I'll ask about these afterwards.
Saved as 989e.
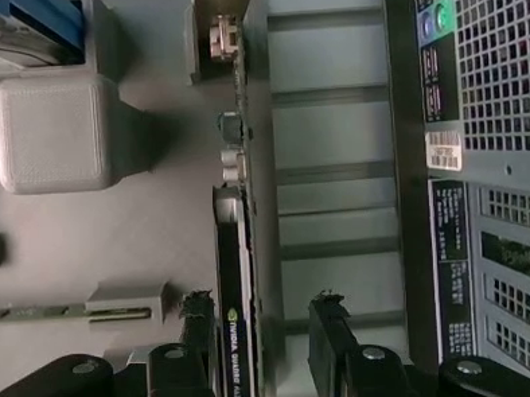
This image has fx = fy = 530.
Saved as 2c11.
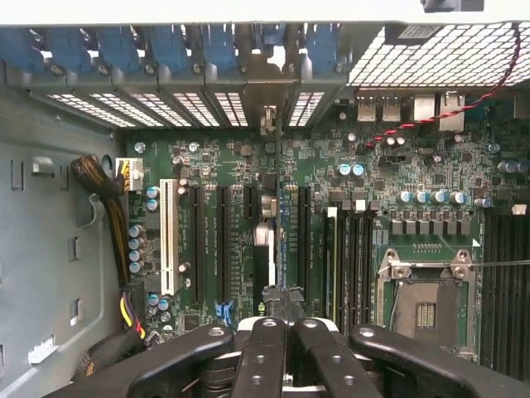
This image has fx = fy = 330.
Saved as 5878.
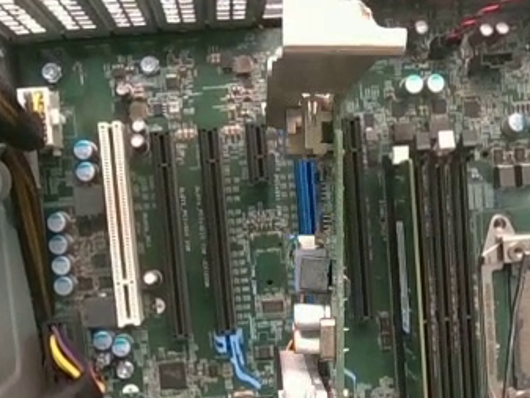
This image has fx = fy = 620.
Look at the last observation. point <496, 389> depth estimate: 28.1 cm
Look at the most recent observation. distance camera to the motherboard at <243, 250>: 27.6 cm
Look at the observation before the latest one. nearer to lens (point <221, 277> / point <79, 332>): point <79, 332>
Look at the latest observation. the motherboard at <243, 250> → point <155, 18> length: 10.4 cm
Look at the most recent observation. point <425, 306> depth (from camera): 27.6 cm
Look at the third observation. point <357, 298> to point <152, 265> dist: 9.3 cm
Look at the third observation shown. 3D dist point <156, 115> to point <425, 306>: 14.6 cm
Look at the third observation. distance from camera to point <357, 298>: 27.5 cm
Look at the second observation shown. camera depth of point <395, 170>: 24.9 cm
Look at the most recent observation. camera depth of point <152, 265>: 27.1 cm
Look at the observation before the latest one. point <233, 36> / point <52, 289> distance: 16.1 cm
